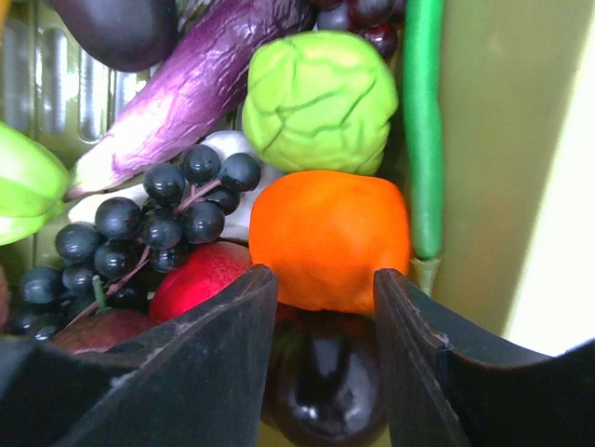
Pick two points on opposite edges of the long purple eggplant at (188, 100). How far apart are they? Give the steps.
Physical size ~ 3.3 cm
Opposite edges: (157, 71), (213, 124)
Size in pixels = sqrt((213 - 157)**2 + (124 - 71)**2) = 77 px
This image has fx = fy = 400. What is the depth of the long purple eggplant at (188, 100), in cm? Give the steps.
Distance = focal length * physical size / size in pixels = 400 * 3.3 / 77 = 17.1 cm
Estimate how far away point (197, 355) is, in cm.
7.2
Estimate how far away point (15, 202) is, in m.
0.162
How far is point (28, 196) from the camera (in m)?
0.164
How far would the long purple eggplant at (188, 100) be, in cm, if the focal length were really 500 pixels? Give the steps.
Distance = focal length * physical size / size in pixels = 500 * 3.3 / 77 = 21.4 cm
